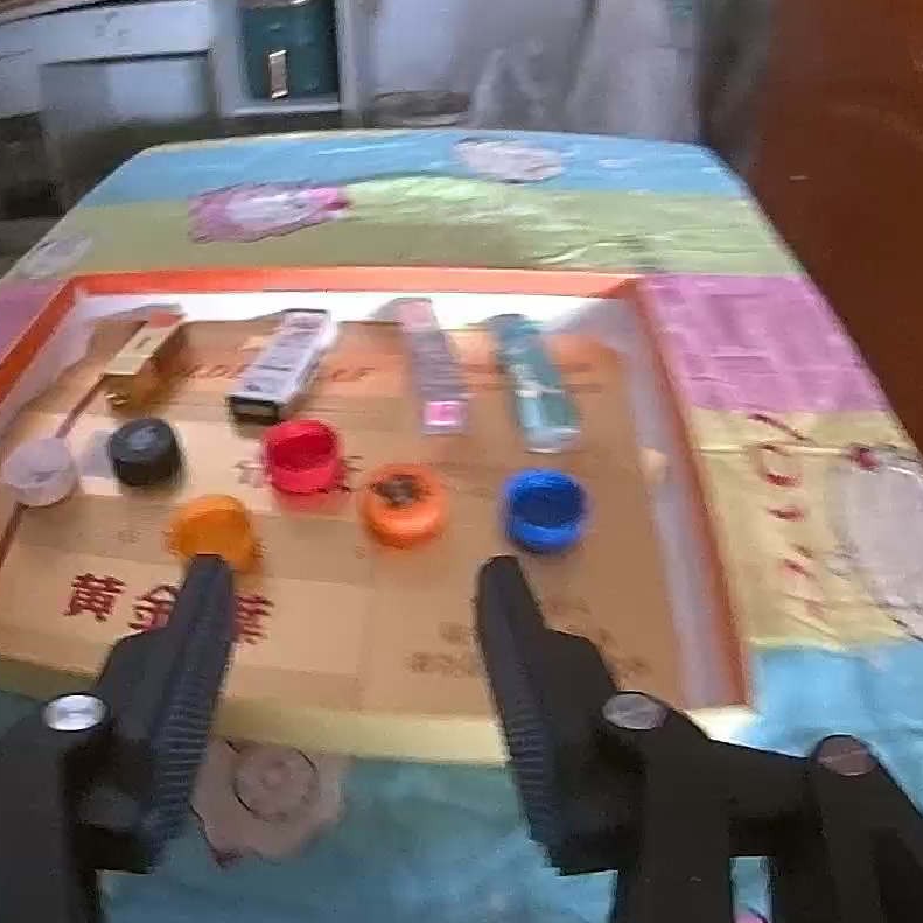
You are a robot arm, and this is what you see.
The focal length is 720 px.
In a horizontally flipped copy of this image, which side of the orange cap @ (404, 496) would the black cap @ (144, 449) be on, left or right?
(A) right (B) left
(A)
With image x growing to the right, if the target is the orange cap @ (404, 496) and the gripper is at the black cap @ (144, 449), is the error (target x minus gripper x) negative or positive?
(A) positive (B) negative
(A)
